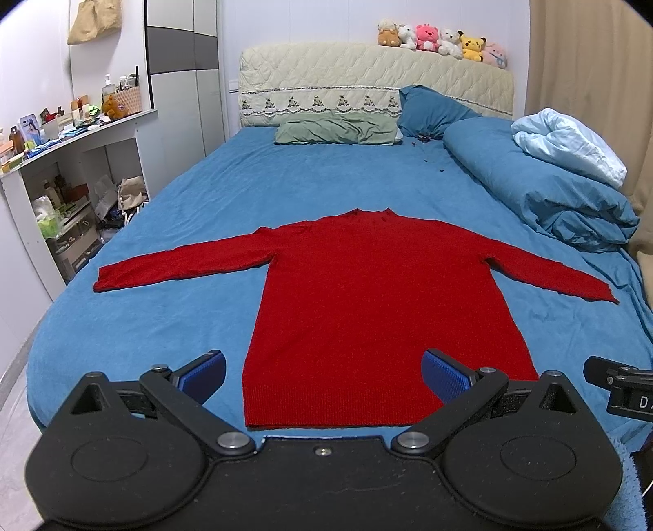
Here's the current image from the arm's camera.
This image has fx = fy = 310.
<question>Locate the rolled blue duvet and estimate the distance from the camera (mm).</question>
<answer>(x=543, y=192), 652 mm</answer>
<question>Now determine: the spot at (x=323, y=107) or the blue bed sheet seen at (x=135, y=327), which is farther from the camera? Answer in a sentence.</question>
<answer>The spot at (x=323, y=107), it's more distant.</answer>
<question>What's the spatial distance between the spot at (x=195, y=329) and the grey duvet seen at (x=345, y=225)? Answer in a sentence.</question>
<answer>I can't answer that: there isn't a grey duvet in the photo.</answer>
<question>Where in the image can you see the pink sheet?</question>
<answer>I don't see a pink sheet.</answer>
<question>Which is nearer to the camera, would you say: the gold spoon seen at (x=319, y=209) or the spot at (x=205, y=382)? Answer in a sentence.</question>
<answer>I can't answer that: there isn't a gold spoon in the photo.</answer>
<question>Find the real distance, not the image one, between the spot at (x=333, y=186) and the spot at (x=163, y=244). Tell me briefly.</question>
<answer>Around 534 mm.</answer>
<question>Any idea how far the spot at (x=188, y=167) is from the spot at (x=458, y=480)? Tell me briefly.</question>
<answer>About 1730 mm.</answer>
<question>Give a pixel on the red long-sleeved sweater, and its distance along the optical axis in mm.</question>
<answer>(x=380, y=294), 509 mm</answer>
